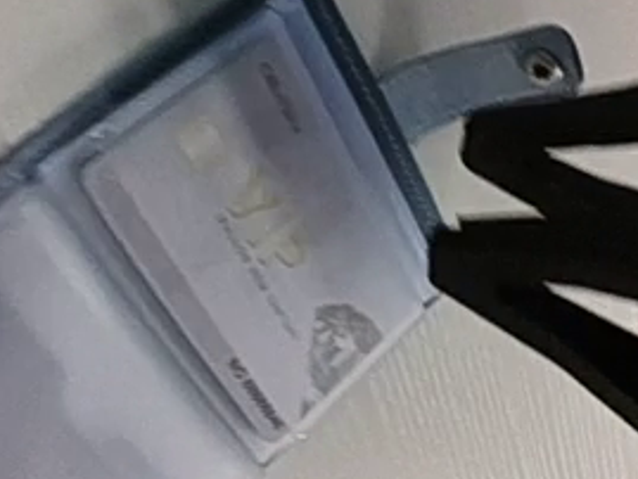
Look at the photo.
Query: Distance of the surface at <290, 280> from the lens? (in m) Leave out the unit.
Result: 0.193
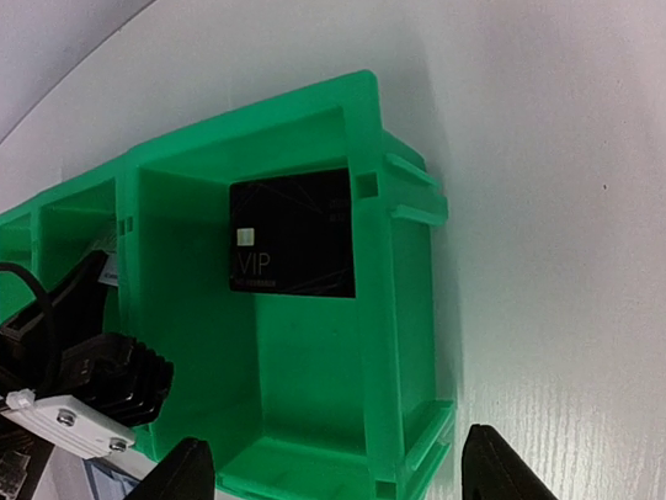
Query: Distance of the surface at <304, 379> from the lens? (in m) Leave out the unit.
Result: 0.214
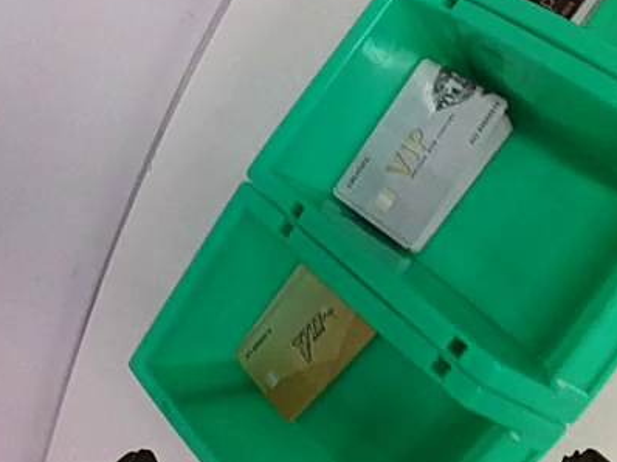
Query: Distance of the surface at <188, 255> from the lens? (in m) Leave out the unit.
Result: 0.360
